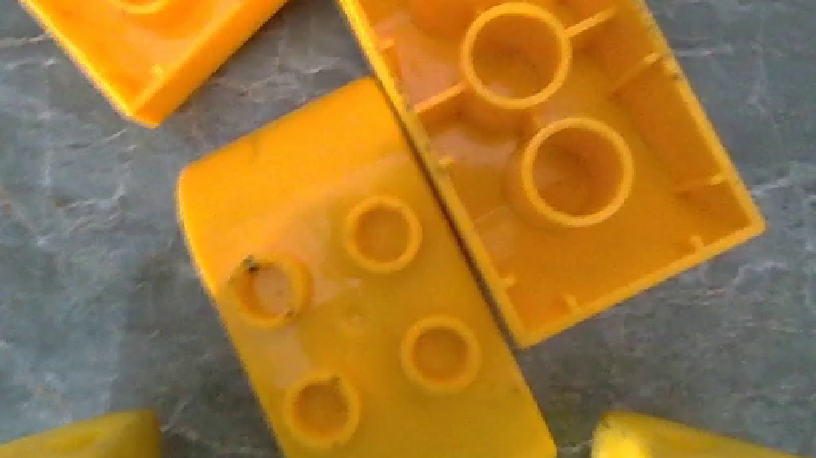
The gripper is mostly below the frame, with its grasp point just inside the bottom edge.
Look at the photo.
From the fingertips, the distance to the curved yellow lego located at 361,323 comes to 0.026 meters.
